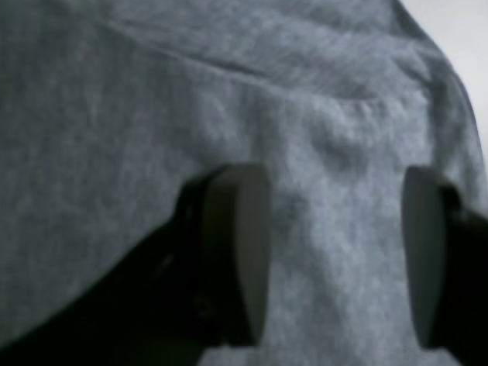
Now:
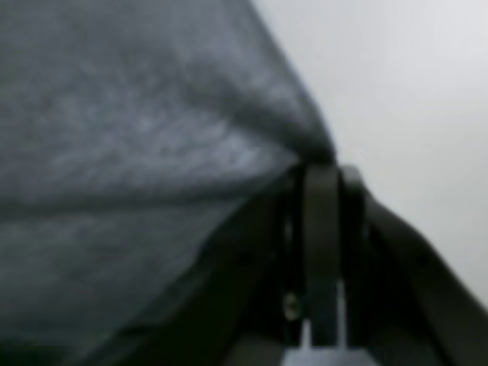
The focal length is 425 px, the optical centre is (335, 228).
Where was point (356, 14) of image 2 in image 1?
out of view
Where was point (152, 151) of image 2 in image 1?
out of view
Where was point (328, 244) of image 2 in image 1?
moved
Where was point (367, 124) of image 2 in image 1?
out of view
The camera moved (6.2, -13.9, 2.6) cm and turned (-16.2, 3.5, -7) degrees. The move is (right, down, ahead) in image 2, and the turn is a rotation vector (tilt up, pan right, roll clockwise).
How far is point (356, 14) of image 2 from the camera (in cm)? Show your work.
In image 1: out of view, so can't triangulate
Estimated depth ≈ 14.4 cm
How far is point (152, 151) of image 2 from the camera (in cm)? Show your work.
In image 1: out of view, so can't triangulate
Estimated depth ≈ 12.9 cm
